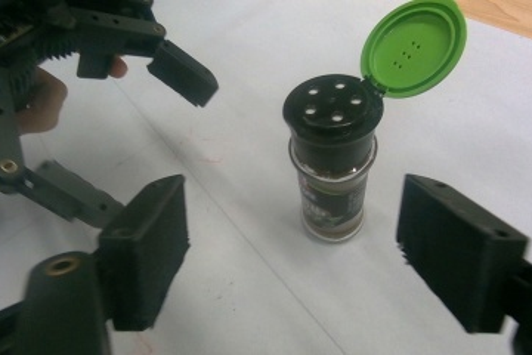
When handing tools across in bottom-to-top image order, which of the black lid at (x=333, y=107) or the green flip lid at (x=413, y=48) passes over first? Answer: The black lid
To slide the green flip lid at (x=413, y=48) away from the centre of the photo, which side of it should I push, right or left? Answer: Left
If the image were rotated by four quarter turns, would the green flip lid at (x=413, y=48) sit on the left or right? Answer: Right
